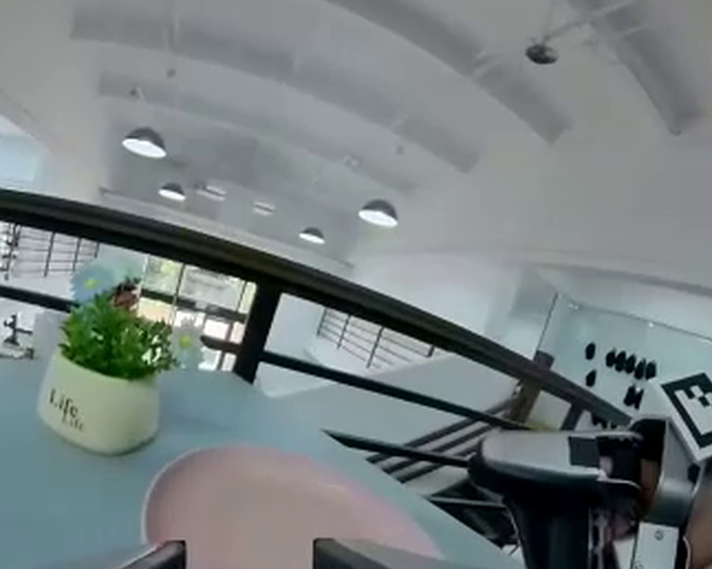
**Question:** What's the z-distance of pixel (455,168) from the camera in m? Just the number.
**Answer:** 5.15

**Question:** Pixel (18,543) — depth in m? Just the number.
**Answer:** 0.09

**Question:** Next: pixel (452,135) or pixel (56,384), which is closer to the camera?
**Answer:** pixel (56,384)

**Question:** Estimate the distance from the camera to pixel (369,162). In m, please. Just the number.
**Answer:** 5.44

**Question:** How far does pixel (23,486) lie from the point of view of this shot in m? Just the number.
**Answer:** 0.13

